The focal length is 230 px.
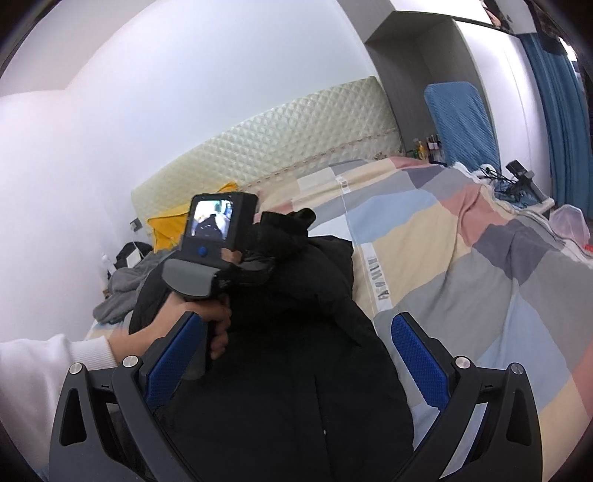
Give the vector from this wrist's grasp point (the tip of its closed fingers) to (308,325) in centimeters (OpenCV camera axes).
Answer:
(1.8, 7.2, 16.9)

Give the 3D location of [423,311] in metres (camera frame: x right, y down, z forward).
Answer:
(0.168, 0.085, 0.254)

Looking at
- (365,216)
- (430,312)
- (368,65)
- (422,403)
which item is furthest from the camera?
(368,65)

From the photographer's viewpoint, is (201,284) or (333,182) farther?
(333,182)

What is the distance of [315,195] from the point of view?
82.7 centimetres

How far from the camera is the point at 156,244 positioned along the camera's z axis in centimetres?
118.7

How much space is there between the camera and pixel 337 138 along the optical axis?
3.570 ft

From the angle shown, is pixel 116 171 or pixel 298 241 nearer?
pixel 298 241

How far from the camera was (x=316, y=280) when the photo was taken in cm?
30.0

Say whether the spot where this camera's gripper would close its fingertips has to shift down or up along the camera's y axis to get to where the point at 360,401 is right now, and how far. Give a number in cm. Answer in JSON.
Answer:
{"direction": "down", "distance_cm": 11.7}

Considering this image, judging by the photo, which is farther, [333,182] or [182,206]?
[182,206]

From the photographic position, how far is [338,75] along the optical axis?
1002mm

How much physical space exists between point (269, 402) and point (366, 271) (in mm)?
303

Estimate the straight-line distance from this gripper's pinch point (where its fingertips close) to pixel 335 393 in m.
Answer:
0.143

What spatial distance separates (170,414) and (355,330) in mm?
246

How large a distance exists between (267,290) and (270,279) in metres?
0.017

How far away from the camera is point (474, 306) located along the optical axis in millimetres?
228

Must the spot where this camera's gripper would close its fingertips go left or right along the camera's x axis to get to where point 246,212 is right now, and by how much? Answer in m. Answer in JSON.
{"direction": "left", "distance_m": 0.048}

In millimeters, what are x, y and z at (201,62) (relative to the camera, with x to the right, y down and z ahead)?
(-569, -1120, 955)

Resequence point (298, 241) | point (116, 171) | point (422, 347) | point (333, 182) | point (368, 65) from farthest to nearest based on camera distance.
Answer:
point (116, 171) → point (368, 65) → point (333, 182) → point (298, 241) → point (422, 347)

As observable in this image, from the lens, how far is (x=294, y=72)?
1.004 m

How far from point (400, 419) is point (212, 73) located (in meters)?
1.574

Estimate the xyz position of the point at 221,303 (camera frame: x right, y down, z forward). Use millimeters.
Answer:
(-73, 57, 214)

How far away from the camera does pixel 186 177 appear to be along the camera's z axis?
3.900 feet

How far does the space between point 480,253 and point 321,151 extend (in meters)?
0.986

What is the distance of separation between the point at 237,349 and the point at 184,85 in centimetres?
147.9

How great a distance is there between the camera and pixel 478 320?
208mm
